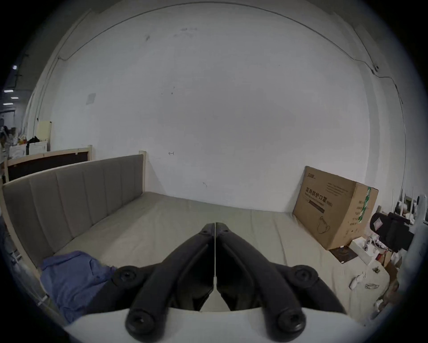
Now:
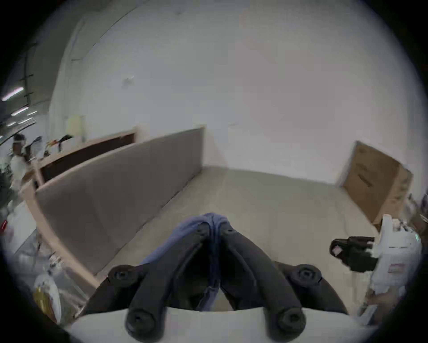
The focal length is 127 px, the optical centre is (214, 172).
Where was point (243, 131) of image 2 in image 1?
[181, 160]
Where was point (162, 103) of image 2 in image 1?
[114, 126]
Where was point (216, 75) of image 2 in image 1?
[163, 103]
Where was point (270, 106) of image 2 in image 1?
[209, 135]
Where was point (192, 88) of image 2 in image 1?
[141, 114]
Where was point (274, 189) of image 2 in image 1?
[208, 218]
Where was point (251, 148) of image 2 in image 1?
[189, 177]
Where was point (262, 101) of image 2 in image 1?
[201, 130]
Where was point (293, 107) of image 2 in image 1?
[232, 136]
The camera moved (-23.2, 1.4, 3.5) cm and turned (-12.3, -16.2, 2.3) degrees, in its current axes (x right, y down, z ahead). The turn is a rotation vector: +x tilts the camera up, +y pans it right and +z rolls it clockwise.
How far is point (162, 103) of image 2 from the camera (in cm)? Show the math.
In image 1: (114, 126)
Lens distortion: too large to triangulate
Depth by eye: about 108.9 cm
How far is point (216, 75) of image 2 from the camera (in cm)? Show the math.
In image 1: (163, 103)
Lens distortion: too large to triangulate
Depth by eye: about 87.4 cm
